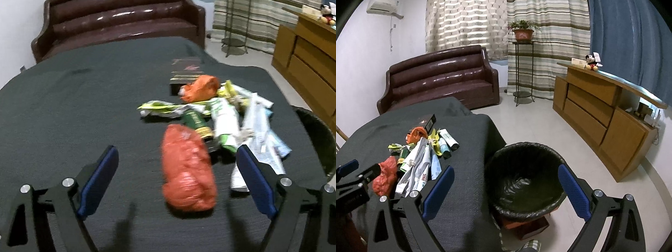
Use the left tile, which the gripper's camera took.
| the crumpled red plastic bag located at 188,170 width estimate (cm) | 4 |
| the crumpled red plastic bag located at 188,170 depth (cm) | 12 |
